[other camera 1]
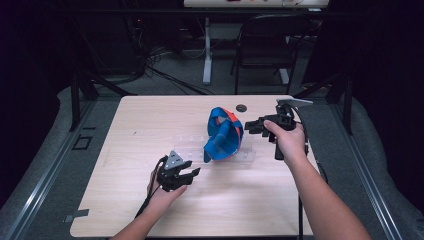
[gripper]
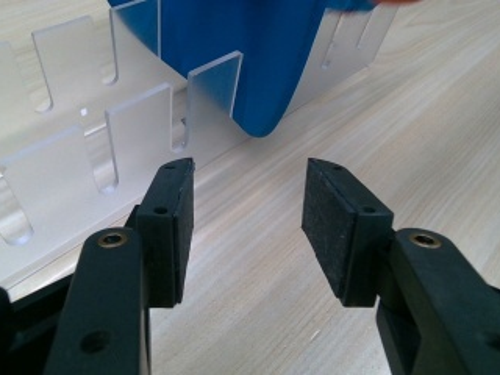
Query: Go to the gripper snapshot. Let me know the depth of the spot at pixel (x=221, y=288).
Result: About 15.2 cm.
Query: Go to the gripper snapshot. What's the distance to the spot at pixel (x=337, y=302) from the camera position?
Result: About 15.6 cm.
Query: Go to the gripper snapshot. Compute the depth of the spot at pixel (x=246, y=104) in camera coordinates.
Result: About 17.0 cm.
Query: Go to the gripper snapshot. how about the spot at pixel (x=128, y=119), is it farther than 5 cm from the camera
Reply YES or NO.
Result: YES.
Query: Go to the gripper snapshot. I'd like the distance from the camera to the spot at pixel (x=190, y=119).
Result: About 15.9 cm.
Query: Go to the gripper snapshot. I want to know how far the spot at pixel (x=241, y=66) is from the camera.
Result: About 16.1 cm.
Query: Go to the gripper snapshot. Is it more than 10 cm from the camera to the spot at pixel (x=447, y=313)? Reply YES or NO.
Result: NO.
